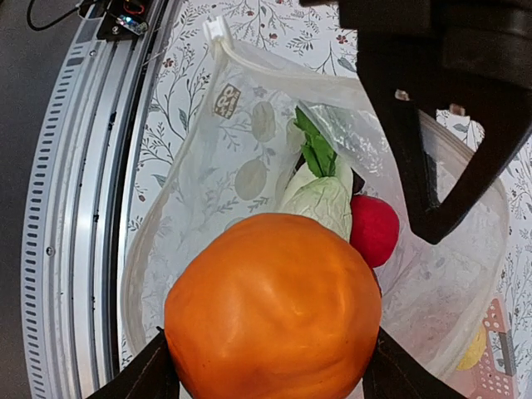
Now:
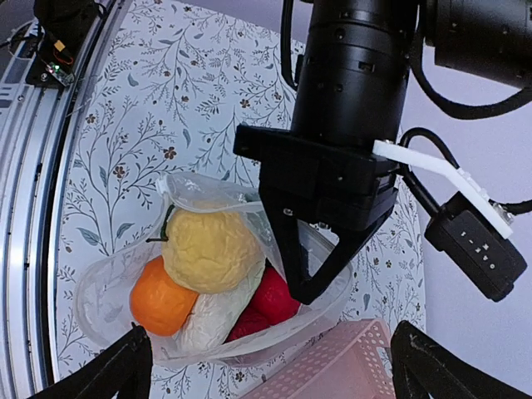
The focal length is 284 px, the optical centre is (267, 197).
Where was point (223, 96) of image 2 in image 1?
[316, 32]
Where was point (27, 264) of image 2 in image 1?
[96, 216]
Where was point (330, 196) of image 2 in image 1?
moved
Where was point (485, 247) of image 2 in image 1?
moved
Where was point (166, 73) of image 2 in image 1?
[249, 13]
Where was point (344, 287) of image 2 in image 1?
[496, 226]
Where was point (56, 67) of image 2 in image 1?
[128, 19]
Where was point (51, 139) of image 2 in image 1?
[125, 87]
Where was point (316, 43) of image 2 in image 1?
moved
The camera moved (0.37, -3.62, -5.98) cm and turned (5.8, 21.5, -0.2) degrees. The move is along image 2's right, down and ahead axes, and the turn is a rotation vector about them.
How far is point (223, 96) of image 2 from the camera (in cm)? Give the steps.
Match in image 1: (316, 32)
Lens distortion: too large to triangulate
Estimated depth ≈ 44.9 cm
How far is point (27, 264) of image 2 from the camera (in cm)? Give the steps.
Match in image 1: (96, 216)
Lens distortion: too large to triangulate
Estimated depth ≈ 24.9 cm
